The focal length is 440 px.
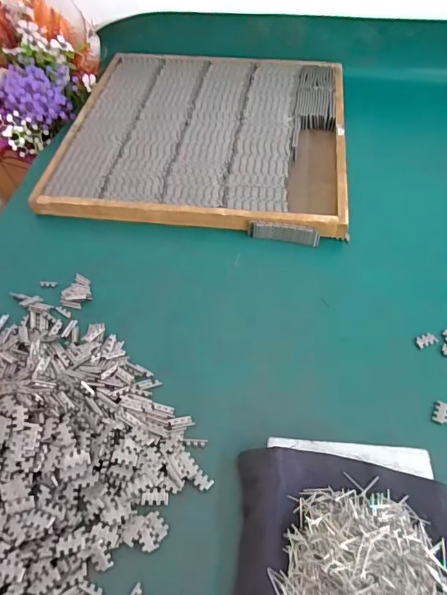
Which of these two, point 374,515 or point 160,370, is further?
point 160,370

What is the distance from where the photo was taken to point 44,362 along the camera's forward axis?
43.1cm

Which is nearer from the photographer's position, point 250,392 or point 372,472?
point 372,472

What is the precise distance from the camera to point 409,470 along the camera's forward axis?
36.4 cm

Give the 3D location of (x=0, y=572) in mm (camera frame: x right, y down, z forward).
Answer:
(-166, 204, 326)

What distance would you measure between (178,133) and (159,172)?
0.289ft

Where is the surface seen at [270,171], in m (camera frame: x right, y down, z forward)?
(0.062, -0.165, 0.576)

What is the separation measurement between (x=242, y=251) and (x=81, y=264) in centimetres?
19.4

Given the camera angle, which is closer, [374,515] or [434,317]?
[374,515]

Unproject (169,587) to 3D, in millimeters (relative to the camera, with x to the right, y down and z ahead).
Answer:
(-40, 217, 327)

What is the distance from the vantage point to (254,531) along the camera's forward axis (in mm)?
335

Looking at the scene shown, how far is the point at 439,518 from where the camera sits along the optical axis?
1.115ft

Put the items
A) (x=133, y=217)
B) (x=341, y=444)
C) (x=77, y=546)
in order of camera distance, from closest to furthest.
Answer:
(x=77, y=546), (x=341, y=444), (x=133, y=217)

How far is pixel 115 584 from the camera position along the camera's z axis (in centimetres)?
32.8

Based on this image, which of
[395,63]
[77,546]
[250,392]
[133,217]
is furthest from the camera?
[395,63]

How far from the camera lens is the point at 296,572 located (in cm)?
32.1

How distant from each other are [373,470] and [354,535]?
0.191 feet

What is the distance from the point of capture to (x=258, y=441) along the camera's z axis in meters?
0.400

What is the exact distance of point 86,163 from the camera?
1.949ft

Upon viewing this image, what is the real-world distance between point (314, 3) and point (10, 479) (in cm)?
76.8

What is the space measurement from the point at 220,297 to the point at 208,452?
172 mm

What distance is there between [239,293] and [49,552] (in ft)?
0.971

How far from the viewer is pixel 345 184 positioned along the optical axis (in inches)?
21.92
